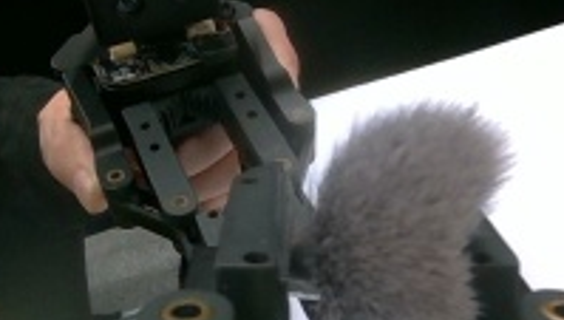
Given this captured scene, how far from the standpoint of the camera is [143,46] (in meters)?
0.212

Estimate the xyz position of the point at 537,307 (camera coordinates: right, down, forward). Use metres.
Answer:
(0.028, 0.016, 0.067)

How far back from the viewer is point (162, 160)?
0.603 feet

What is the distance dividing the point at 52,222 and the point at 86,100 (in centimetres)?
19.1

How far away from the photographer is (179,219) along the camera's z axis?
0.169 m

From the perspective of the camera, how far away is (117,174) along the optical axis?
0.591 ft

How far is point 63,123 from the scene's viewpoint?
0.226 meters

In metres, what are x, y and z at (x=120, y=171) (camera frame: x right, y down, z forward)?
(-0.047, 0.003, 0.180)

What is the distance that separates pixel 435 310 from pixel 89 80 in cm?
16.0

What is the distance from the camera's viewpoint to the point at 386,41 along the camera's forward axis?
810 millimetres

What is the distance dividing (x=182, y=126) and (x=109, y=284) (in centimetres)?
158.2

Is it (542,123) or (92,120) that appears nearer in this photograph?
(92,120)

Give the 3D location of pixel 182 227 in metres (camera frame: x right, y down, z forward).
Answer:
(-0.028, 0.019, 0.171)

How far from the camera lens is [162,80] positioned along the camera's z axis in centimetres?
20.6

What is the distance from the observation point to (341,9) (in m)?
0.788

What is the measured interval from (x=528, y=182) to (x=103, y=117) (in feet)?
0.813

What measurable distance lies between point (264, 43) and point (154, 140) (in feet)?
0.174

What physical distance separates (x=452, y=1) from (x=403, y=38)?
76mm

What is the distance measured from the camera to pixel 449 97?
0.466 m
